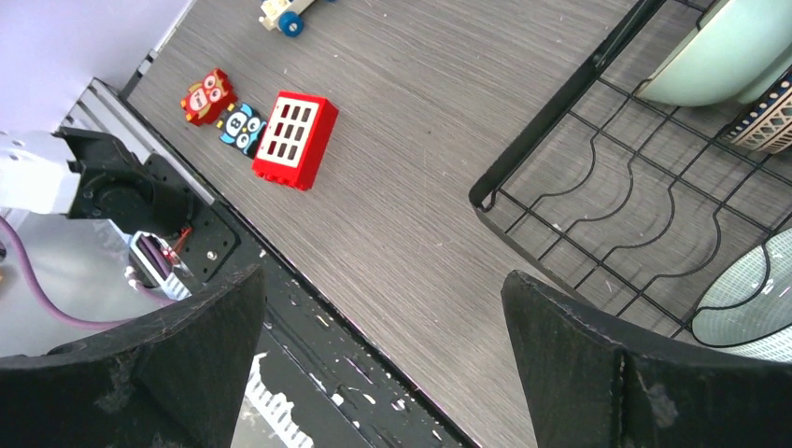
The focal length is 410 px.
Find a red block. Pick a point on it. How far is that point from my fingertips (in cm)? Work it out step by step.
Where the fingertips would meet: pixel (382, 278), depth ≈ 14.9 cm
Red block: pixel (298, 131), depth ≈ 43.5 cm
Ahead = object depth − fingertip depth = 43.5 − 14.9 = 28.6 cm
Right of the fingertips ≈ -9.7 cm
Down from the fingertips ≈ -12.4 cm
Distance = √(ahead² + right² + down²) = √(28.6² + (-9.7)² + (-12.4)²) = 32.6 cm
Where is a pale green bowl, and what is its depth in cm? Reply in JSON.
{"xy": [729, 60], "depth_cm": 25.0}
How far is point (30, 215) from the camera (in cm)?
61.3
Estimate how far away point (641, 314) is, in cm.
32.2
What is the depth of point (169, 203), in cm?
45.4
